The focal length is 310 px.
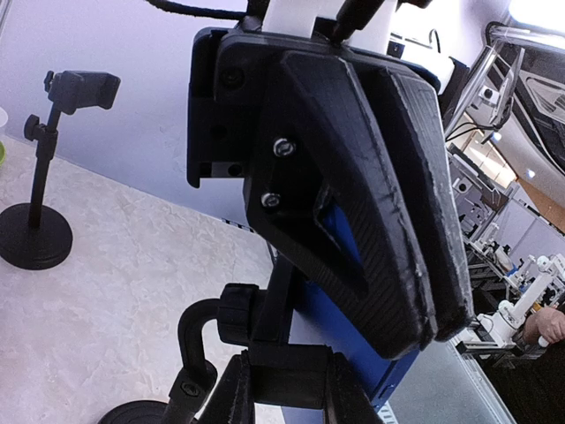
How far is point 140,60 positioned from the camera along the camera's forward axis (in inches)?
19.51

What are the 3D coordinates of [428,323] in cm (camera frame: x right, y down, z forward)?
(2.9, 2.2, 5.4)

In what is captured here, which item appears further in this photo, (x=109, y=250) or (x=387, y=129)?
(x=109, y=250)

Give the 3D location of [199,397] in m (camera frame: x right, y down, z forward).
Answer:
(-0.040, 0.090, 0.130)

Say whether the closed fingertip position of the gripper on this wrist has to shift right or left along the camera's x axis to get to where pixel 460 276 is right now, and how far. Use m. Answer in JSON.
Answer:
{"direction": "right", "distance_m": 0.038}

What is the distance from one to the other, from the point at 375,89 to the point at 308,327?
8.7 cm

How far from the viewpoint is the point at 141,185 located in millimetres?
627

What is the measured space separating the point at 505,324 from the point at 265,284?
2.857 feet

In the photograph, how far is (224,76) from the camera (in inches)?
3.32

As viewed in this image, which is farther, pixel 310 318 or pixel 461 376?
pixel 461 376

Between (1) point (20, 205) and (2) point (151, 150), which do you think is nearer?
(1) point (20, 205)

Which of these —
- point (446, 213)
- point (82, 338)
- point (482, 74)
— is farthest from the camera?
point (482, 74)

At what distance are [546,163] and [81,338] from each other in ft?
16.00

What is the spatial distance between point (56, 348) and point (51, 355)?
10 millimetres

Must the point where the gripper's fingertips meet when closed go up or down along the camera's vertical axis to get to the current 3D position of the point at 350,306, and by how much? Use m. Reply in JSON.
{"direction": "up", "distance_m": 0.028}

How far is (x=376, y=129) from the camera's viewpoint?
2.83 inches

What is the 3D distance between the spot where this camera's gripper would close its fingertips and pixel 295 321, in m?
0.03

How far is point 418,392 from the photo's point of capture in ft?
1.50

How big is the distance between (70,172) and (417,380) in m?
0.74

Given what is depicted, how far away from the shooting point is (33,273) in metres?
0.27

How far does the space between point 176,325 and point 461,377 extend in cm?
63.2

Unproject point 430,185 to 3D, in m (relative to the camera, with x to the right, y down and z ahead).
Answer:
(0.035, -0.006, 0.069)

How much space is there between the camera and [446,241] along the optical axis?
6.4 cm

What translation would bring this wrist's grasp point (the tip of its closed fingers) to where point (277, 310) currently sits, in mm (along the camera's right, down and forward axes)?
(-3, -18, 8)

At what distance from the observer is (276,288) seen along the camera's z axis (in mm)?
112

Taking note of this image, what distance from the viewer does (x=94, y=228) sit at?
397 mm

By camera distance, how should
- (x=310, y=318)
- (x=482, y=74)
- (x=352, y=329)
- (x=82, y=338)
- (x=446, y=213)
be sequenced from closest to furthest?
(x=446, y=213) < (x=352, y=329) < (x=310, y=318) < (x=82, y=338) < (x=482, y=74)
